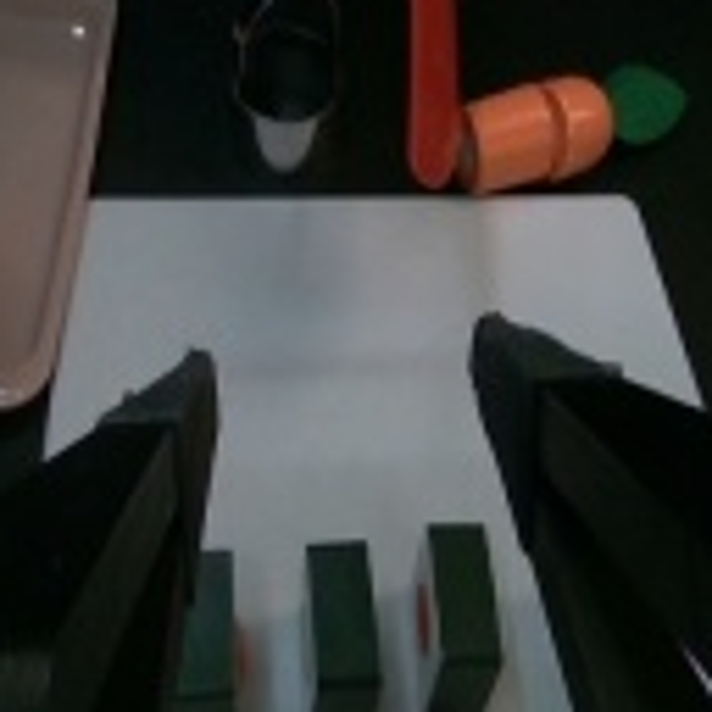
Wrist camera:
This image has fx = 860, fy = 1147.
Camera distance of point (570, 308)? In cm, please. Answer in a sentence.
The estimated depth of point (570, 308) from the camera is 38.0 centimeters.

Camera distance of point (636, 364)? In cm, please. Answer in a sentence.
The estimated depth of point (636, 364) from the camera is 36.9 centimeters.

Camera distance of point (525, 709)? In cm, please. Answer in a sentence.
The estimated depth of point (525, 709) from the camera is 29.4 centimeters.

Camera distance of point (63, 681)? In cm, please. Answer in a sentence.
The estimated depth of point (63, 681) from the camera is 7.5 centimeters.

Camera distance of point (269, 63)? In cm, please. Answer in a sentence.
The estimated depth of point (269, 63) from the camera is 41.1 centimeters.

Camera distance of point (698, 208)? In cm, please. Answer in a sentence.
The estimated depth of point (698, 208) from the camera is 42.2 centimeters.

